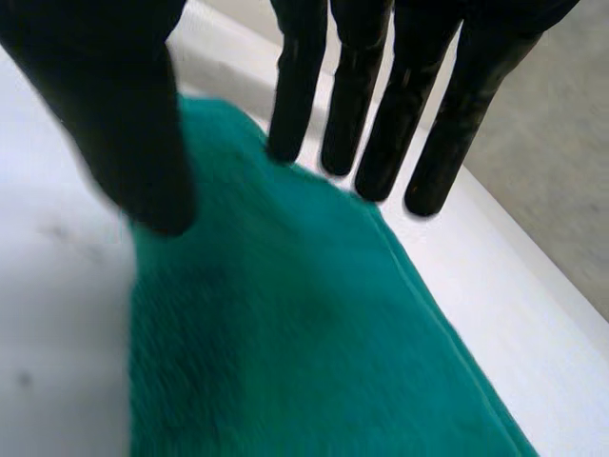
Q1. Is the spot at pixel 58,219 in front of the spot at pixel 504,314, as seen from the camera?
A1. yes

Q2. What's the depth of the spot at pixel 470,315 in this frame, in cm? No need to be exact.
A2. 29 centimetres

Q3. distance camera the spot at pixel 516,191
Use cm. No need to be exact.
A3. 69 centimetres

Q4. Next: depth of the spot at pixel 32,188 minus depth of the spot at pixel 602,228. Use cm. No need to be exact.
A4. -40 centimetres

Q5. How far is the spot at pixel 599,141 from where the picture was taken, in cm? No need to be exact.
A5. 60 centimetres

